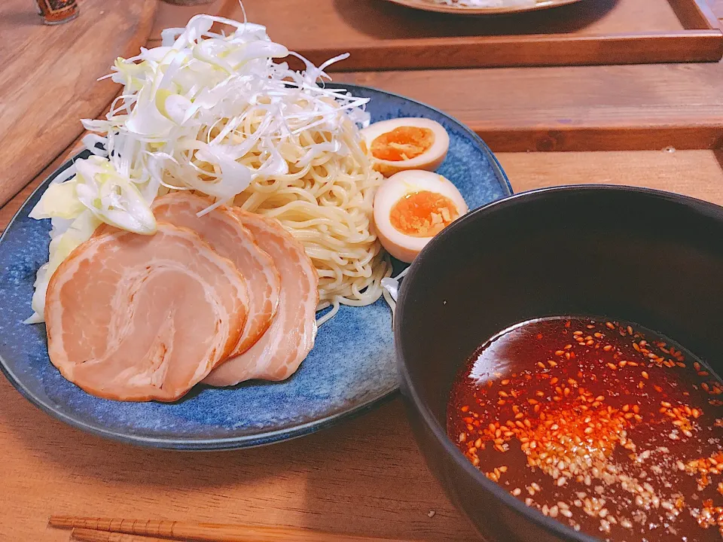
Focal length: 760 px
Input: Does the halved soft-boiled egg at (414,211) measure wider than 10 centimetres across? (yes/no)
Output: No.
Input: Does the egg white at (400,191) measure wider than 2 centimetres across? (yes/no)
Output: Yes.
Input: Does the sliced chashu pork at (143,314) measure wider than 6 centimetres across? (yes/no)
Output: Yes.
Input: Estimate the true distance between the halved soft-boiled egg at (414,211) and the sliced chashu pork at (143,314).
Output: Around 13.9 centimetres.
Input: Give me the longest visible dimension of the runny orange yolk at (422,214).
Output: around 3.3 centimetres
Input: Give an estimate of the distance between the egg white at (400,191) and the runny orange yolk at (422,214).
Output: It comes to 1.9 centimetres.
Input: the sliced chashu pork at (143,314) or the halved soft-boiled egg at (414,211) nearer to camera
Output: The sliced chashu pork, by the look of it.
